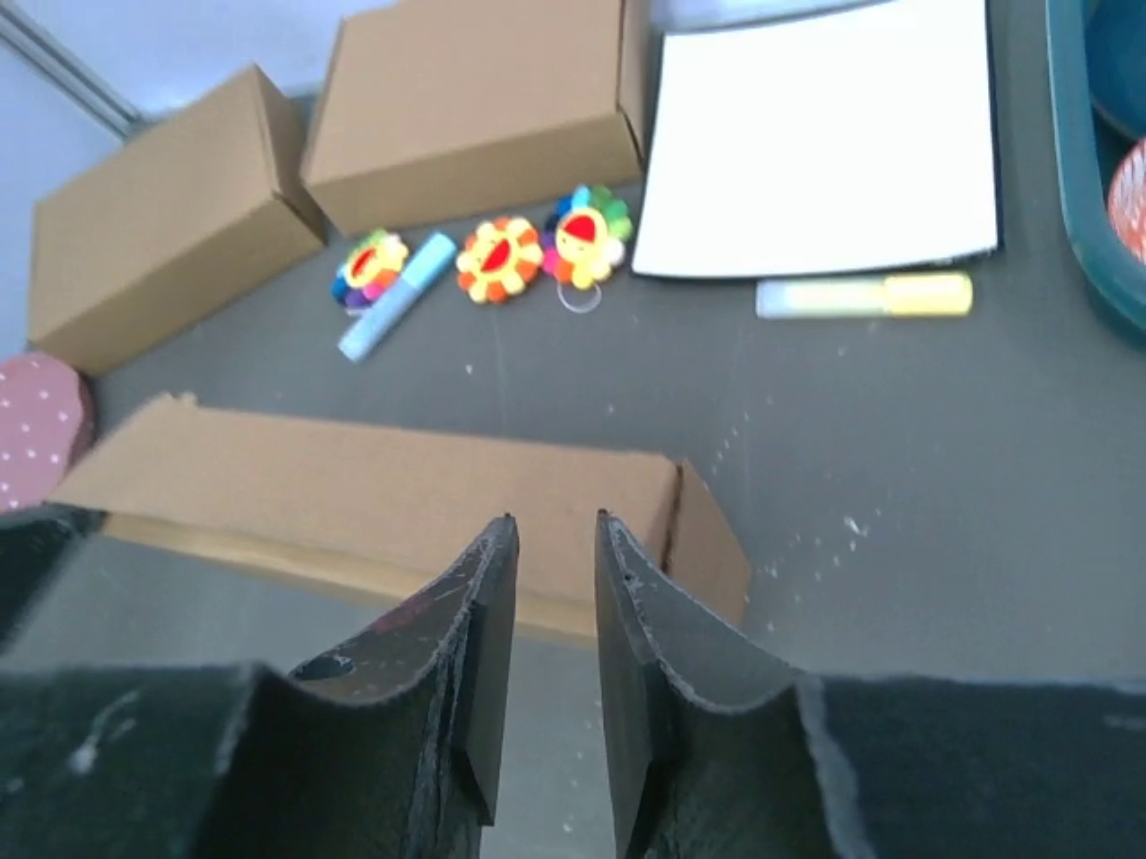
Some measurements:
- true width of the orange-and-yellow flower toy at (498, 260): 6 cm
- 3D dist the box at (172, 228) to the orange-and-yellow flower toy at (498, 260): 29 cm
